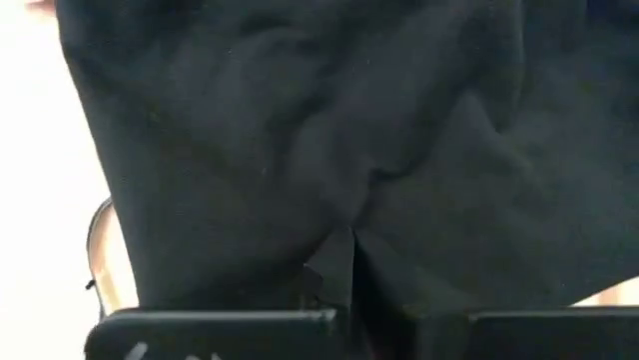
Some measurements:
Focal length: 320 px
The image puts pixel [87, 113] at a depth of 10.0 centimetres.
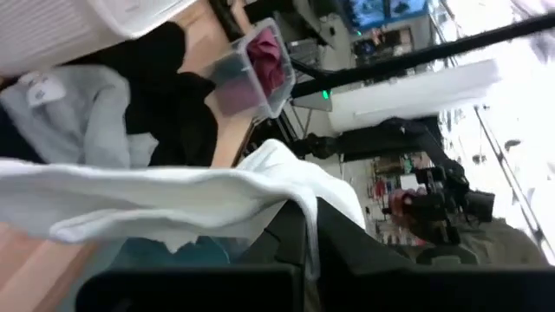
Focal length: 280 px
The image puts pixel [107, 150] at a depth of 35.9 centimetres.
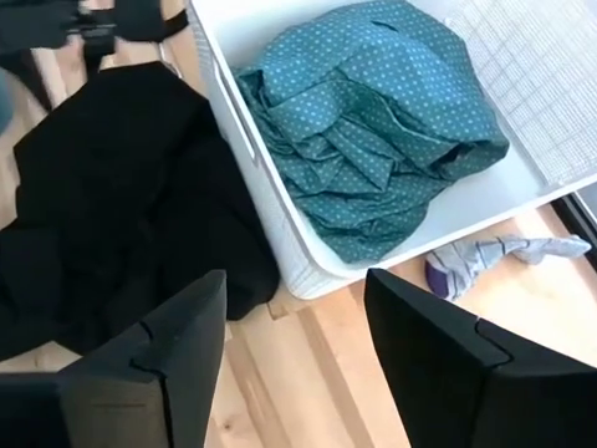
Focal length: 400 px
The image puts pixel [19, 242] at a depth of 35.8 centimetres.
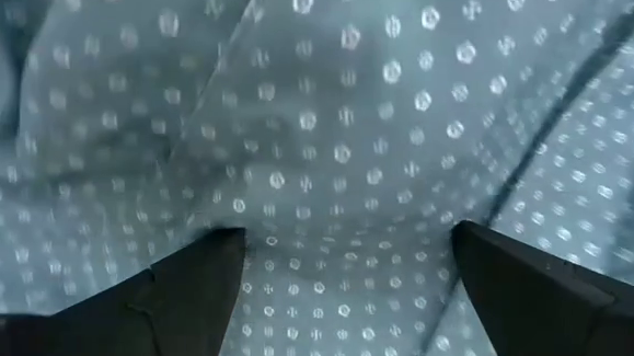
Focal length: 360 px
The image puts pixel [368, 351] at a depth of 11.4 centimetres.
